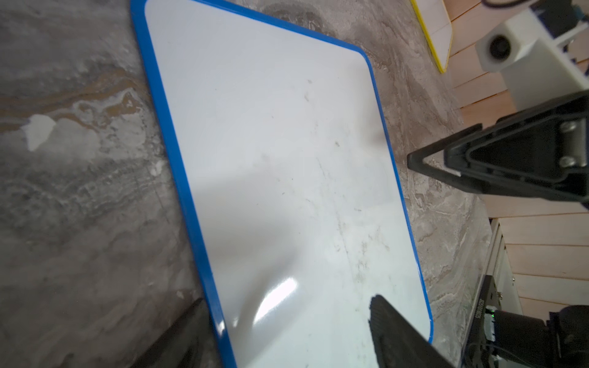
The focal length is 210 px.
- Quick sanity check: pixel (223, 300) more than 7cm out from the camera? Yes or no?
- Yes
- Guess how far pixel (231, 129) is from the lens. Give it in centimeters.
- 11.7cm
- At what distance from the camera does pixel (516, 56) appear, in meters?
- 0.163m
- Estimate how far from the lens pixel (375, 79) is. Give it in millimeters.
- 229mm
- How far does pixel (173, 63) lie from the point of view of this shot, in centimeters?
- 10.3cm
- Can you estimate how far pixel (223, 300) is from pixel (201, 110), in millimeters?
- 92mm
